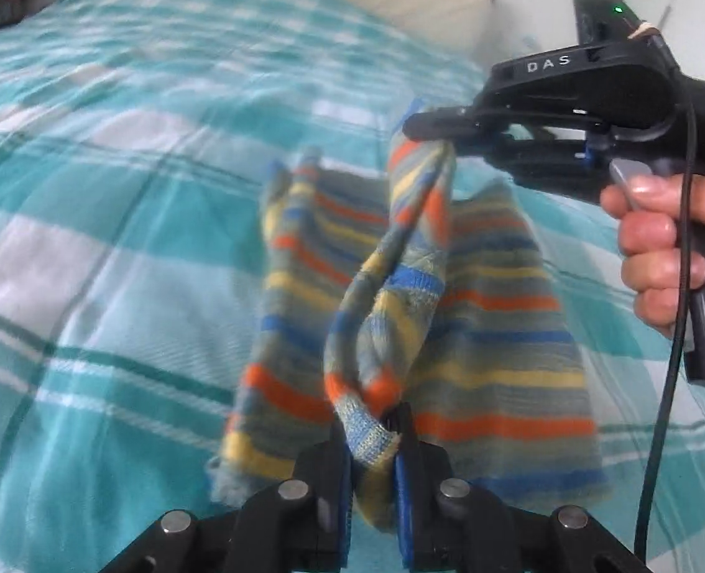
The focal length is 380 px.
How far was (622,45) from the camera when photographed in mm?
100

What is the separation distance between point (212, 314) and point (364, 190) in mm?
156

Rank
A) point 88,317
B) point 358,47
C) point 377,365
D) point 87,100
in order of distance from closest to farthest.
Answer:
point 377,365 < point 88,317 < point 87,100 < point 358,47

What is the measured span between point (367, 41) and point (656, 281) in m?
1.254

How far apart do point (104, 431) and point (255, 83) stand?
1.574 ft

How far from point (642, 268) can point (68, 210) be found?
302 millimetres

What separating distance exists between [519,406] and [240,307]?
0.140 metres

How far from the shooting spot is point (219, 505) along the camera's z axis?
0.110 metres

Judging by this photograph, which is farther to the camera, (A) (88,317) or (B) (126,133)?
(B) (126,133)

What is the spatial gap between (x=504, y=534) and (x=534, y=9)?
2042 millimetres

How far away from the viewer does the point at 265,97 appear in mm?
389

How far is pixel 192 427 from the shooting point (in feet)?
0.429

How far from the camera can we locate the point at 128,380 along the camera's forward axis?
134 millimetres

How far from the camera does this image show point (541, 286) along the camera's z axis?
19.7 cm

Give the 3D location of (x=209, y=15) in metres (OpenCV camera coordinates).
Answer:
(-0.449, -0.852, 0.915)

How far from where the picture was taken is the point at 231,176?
10.41 inches

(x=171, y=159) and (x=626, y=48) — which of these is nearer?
(x=626, y=48)

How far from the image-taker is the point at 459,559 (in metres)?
0.057

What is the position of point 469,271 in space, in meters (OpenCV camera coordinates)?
(0.065, -0.009, 0.208)

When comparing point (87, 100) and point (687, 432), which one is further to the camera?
point (87, 100)

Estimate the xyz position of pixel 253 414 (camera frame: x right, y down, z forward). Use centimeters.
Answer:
(-3.6, 4.5, 12.9)

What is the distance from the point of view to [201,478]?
11.7 centimetres

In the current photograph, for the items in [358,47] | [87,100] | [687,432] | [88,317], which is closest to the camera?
[88,317]
